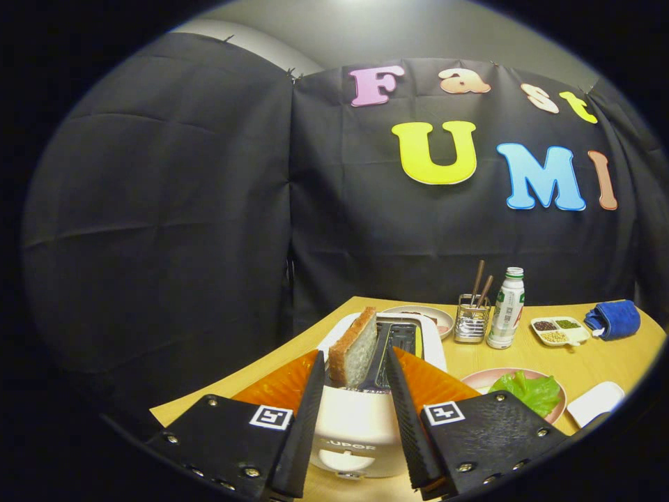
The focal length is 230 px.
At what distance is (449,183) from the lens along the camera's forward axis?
0.679 metres

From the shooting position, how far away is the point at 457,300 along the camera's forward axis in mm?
695

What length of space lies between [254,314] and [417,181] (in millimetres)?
817

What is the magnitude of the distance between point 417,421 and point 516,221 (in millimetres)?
808

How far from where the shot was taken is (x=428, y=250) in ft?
2.395

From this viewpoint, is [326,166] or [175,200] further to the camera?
[326,166]

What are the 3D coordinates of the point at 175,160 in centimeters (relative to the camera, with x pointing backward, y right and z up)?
(-51.7, -49.3, 32.2)

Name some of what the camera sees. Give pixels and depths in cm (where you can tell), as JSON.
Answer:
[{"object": "blue cloth", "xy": [613, 319]}, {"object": "pink plate", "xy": [481, 378], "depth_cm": 25.5}, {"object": "yellow-tan desk", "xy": [598, 362]}, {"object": "white toaster", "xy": [355, 419]}, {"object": "bread slice", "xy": [354, 355]}]

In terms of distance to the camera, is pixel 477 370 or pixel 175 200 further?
pixel 175 200

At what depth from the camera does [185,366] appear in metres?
0.537

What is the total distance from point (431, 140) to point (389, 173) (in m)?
0.226

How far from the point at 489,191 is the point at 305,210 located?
0.709 meters

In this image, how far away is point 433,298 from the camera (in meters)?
0.735

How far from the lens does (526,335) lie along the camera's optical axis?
366 mm

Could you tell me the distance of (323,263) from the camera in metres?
0.922

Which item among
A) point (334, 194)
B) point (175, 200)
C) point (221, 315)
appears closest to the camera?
point (175, 200)

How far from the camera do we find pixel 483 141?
0.601 m

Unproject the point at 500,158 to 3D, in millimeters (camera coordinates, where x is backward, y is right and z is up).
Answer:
(-582, 572, 388)
